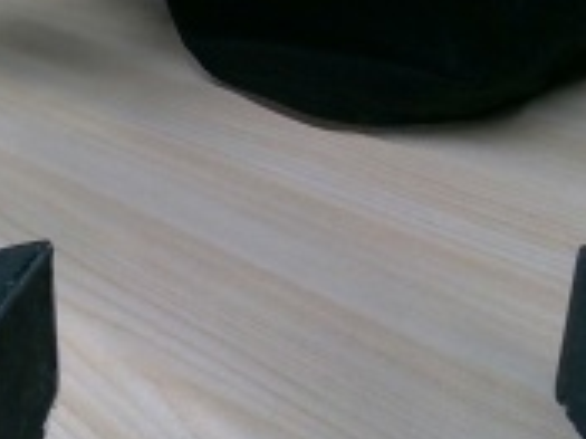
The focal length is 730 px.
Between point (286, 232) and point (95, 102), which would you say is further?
point (95, 102)

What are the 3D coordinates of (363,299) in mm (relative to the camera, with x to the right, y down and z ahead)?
(16, 19, 170)

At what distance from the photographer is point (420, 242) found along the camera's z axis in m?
0.18

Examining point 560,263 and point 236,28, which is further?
point 236,28

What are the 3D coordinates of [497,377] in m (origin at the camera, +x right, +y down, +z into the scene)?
(0.041, 0.032, 0.151)

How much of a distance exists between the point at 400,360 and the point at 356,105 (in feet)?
0.29

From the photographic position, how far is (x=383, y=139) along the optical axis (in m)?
0.21

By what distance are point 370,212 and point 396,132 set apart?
35 mm

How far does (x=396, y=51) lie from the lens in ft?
0.70

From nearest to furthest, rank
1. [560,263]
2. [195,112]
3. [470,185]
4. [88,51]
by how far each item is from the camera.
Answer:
[560,263]
[470,185]
[195,112]
[88,51]

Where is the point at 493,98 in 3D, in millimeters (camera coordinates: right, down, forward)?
(55, -34, 208)

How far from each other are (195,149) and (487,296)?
0.10 meters

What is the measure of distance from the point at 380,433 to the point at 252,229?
6.8 cm

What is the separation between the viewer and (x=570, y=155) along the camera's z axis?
0.20 metres

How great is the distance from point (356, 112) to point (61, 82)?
11.8 centimetres

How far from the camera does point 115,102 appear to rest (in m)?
0.25

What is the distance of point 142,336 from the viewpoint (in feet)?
0.56

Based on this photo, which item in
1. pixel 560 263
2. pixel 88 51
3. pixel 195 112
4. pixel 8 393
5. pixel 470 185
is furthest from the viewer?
pixel 88 51

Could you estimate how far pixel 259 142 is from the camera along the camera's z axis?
219mm

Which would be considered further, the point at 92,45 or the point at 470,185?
the point at 92,45

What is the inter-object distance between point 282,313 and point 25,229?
8.6 cm

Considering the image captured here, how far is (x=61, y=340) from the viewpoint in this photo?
173mm

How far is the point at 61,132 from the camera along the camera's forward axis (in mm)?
241
